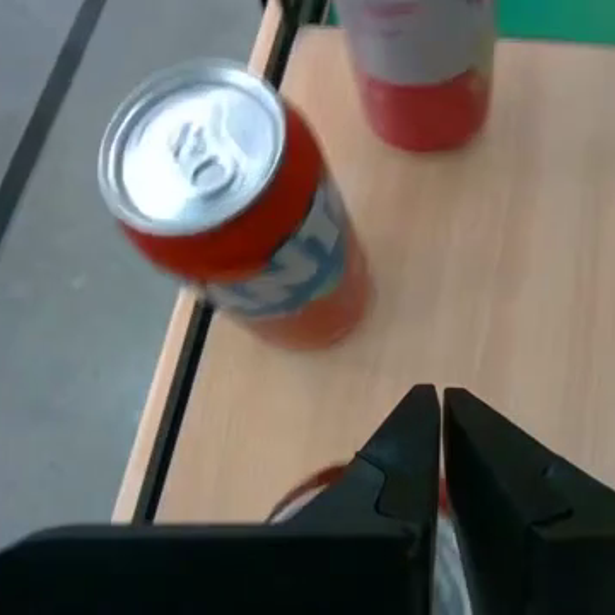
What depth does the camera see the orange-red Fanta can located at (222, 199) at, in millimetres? 146 mm, roughly.
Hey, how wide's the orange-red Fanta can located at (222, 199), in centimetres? My estimate is 5.6 cm.
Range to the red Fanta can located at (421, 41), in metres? Approximately 0.203 m.
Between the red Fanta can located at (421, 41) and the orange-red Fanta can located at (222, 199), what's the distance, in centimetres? ~10.5 cm
